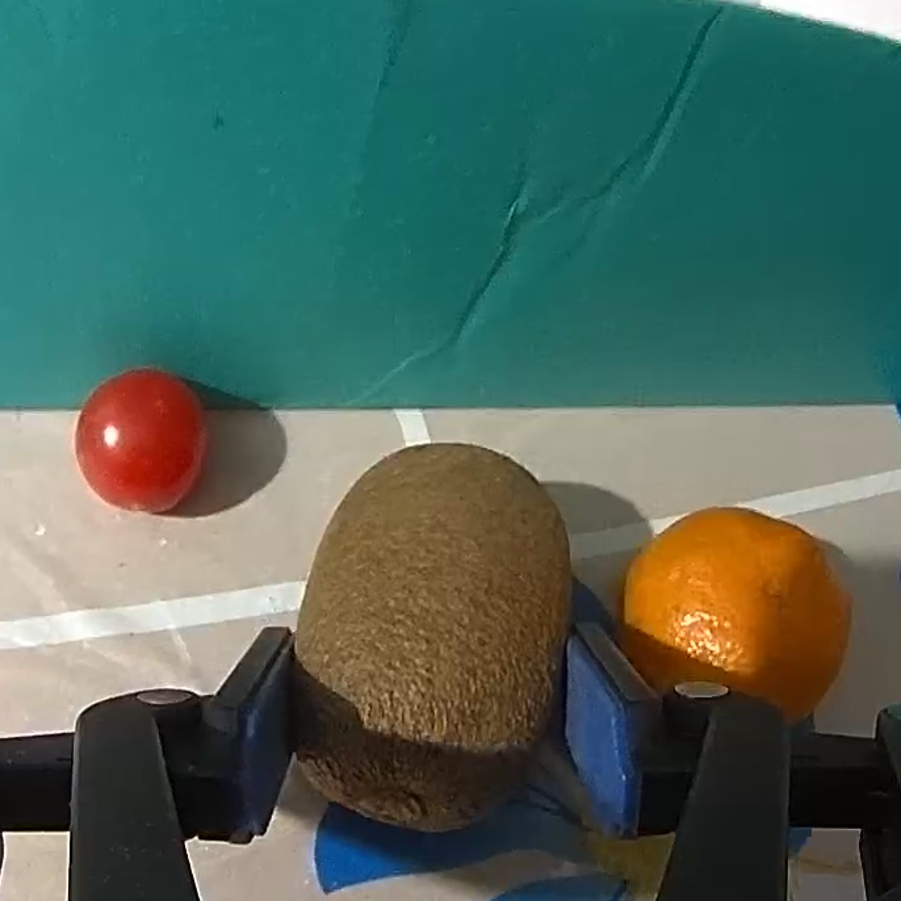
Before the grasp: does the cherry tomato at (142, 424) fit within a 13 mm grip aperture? No
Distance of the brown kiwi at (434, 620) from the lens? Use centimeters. 13 cm.
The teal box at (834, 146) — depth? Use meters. Approximately 0.16 m.
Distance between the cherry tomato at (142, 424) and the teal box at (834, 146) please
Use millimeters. They're about 136 mm apart.
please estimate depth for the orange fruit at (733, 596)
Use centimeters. Somewhere near 17 cm.
